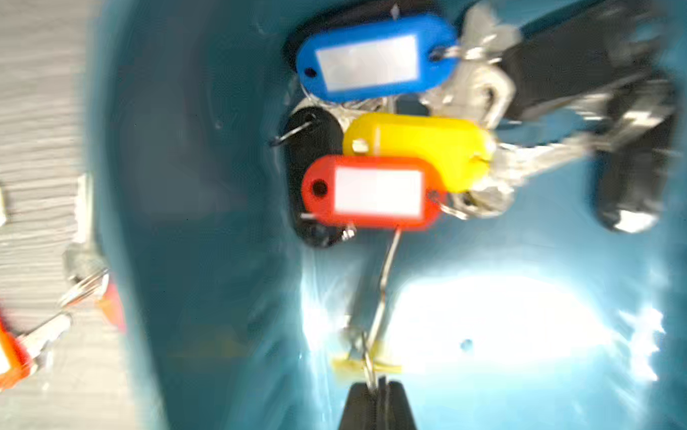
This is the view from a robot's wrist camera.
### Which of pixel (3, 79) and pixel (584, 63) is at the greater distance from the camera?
Checking pixel (3, 79) against pixel (584, 63), the farther from the camera turns out to be pixel (3, 79).

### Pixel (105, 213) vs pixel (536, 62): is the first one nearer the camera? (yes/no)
Yes

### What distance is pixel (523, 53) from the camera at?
The estimated depth of pixel (523, 53) from the camera is 9.5 cm.

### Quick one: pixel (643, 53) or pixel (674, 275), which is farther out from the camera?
Checking pixel (674, 275) against pixel (643, 53), the farther from the camera turns out to be pixel (674, 275).

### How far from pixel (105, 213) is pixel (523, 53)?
Pixel (523, 53) and pixel (105, 213) are 11.1 cm apart.

